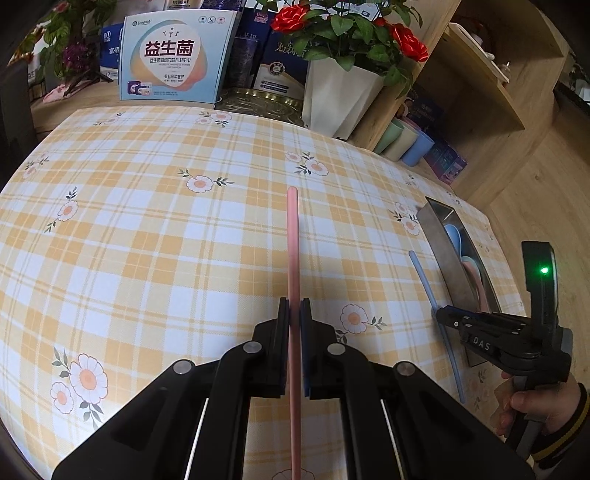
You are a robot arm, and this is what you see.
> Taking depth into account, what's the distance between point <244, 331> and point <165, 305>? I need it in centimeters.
Approx. 6.6cm.
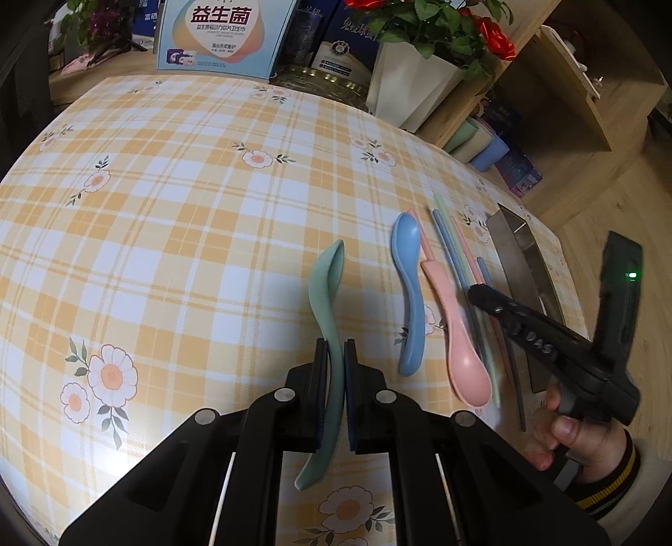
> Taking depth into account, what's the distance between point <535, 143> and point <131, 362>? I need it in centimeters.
Approx. 101.9cm.
